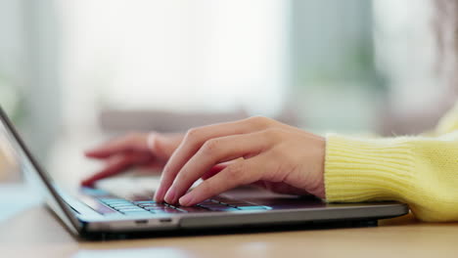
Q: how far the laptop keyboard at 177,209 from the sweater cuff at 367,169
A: 14.1 cm
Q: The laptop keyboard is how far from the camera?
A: 54.7 cm
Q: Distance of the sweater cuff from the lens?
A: 58.6 cm
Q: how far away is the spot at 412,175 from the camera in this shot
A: 57.7 cm
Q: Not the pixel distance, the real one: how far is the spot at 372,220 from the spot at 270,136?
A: 9.4 cm
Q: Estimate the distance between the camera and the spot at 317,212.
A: 54.1 cm
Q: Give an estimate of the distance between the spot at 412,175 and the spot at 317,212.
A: 8.2 cm
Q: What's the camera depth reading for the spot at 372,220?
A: 56.2 cm
